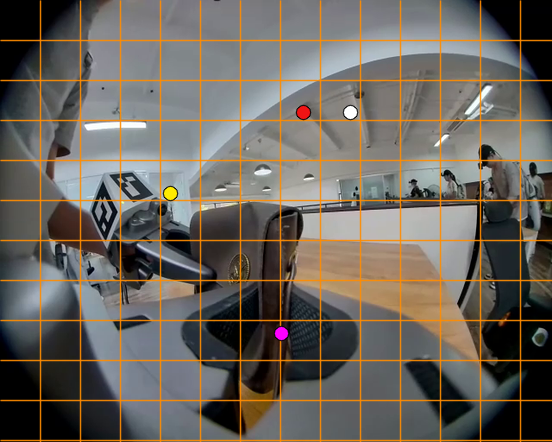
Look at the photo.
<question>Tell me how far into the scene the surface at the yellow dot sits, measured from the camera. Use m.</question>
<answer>3.66 m</answer>
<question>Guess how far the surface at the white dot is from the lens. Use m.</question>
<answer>3.03 m</answer>
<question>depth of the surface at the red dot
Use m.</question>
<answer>3.14 m</answer>
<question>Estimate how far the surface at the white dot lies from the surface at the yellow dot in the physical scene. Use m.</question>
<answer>6.39 m</answer>
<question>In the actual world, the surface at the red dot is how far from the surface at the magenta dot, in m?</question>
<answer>4.47 m</answer>
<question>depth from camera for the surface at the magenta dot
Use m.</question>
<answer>0.09 m</answer>
